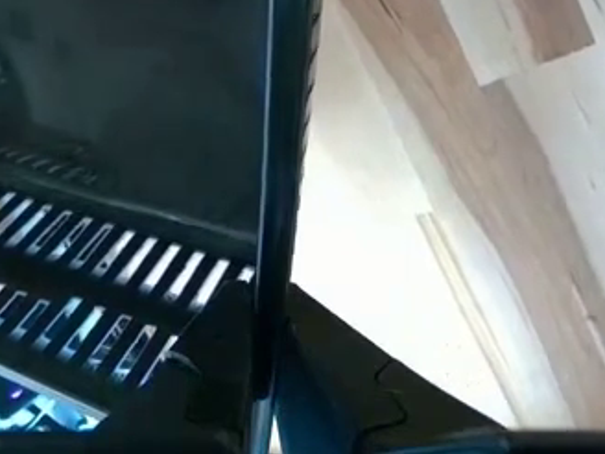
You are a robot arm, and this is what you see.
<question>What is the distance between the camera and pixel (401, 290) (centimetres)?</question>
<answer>33.5 centimetres</answer>
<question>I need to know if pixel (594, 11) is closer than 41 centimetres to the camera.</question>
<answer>yes</answer>
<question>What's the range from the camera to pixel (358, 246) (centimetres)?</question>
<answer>33.7 centimetres</answer>
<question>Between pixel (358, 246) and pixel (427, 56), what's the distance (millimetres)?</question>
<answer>114 millimetres</answer>
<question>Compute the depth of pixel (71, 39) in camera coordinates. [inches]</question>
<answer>5.1 inches</answer>
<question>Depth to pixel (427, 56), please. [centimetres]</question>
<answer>26.4 centimetres</answer>
